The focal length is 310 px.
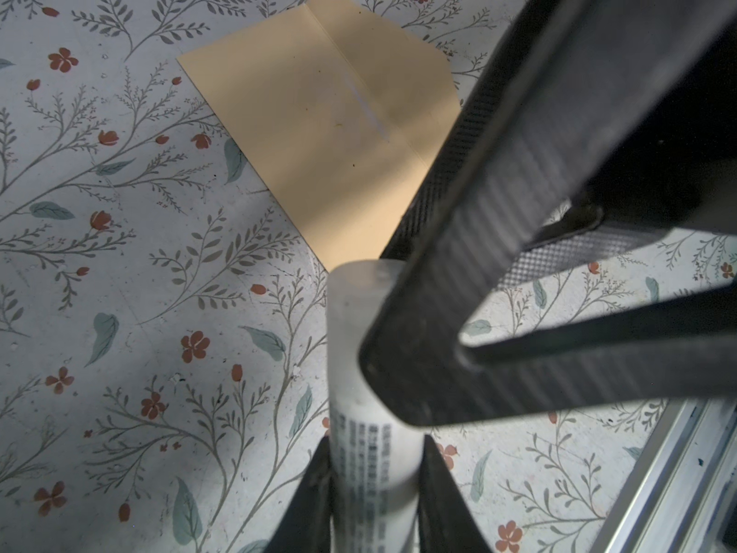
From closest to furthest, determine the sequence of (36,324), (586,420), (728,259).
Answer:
1. (36,324)
2. (586,420)
3. (728,259)

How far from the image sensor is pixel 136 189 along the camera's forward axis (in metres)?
0.204

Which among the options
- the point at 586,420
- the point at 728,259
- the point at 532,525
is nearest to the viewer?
the point at 532,525

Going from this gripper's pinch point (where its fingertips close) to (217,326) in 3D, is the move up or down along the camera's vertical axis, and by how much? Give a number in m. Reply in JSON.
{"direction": "up", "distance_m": 0.022}

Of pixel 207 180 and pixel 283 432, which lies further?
pixel 207 180

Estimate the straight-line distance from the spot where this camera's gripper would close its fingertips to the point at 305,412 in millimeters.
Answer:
112

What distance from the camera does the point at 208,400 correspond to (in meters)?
0.187

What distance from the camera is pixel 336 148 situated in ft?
0.758

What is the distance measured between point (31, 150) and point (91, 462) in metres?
0.180

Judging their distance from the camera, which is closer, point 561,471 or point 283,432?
point 283,432

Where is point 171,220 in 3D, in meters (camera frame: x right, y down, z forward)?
(-0.128, -0.034, 0.204)

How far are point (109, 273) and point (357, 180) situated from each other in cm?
16.7

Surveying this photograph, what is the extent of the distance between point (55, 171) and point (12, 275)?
0.208 ft

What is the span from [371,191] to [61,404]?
21.9 centimetres

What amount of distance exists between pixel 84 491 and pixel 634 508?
1.152ft

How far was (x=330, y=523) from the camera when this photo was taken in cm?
6.6

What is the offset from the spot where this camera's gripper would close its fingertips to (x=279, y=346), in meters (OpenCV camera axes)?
(-0.058, -0.009, 0.105)

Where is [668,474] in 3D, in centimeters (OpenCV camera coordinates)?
(22.7, 14.0, 22.9)

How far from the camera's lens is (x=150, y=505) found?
17.2 centimetres

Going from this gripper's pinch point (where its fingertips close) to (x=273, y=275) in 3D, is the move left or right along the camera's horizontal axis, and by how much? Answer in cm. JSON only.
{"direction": "left", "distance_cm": 6.4}

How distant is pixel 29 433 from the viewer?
6.66 inches

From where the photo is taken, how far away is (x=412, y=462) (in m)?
0.069

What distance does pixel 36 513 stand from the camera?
16.3cm

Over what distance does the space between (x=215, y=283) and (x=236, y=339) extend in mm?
37

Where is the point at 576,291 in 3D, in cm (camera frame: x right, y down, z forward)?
(16.8, 1.1, 24.8)

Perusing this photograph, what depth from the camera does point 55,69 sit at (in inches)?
8.30

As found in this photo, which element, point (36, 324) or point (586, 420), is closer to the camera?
point (36, 324)
